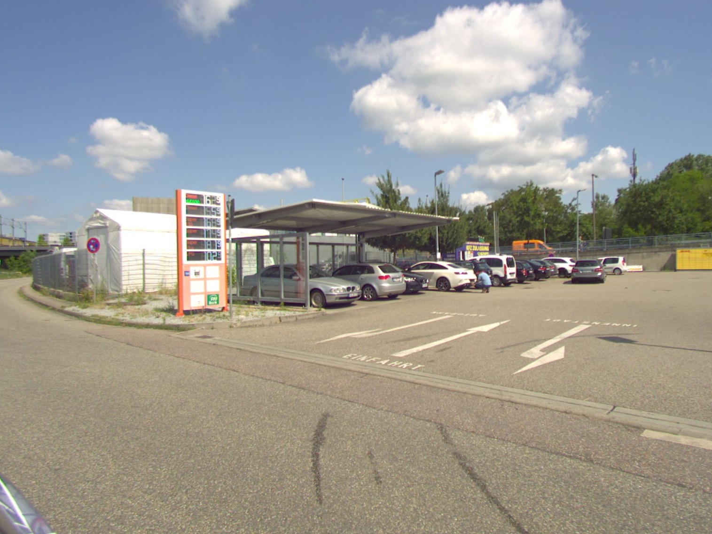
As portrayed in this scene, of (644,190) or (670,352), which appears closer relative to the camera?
(670,352)

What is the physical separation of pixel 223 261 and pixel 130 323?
3.05 m

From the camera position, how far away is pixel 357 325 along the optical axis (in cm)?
1177

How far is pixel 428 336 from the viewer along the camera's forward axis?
9598 millimetres

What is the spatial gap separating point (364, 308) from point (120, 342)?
24.7 feet

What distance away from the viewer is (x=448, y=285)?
21.5 meters

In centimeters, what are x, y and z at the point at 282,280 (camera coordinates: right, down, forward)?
(-255, 45, 1658)

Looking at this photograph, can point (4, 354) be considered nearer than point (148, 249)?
Yes

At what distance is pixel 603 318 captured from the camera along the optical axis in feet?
36.3

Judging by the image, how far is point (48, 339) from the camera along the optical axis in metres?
10.9

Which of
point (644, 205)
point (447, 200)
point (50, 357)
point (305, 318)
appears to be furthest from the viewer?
point (644, 205)

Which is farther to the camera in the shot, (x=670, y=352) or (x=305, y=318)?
(x=305, y=318)

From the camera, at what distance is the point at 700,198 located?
74.0 meters

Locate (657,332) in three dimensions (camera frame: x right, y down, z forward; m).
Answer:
(5.98, 1.26, 8.99)

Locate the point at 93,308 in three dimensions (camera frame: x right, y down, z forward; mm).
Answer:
(-9490, 1435, 17541)

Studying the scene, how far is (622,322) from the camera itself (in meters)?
10.3

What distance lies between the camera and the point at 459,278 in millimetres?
21187

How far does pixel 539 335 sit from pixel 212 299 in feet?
31.2

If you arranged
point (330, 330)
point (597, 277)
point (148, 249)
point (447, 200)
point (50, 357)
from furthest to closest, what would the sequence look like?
point (447, 200) > point (597, 277) > point (148, 249) > point (330, 330) > point (50, 357)

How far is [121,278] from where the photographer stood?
821 inches

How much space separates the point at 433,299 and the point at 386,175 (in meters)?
13.6

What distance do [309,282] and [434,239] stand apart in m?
19.7

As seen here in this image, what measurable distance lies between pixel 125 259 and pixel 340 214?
10.5 metres
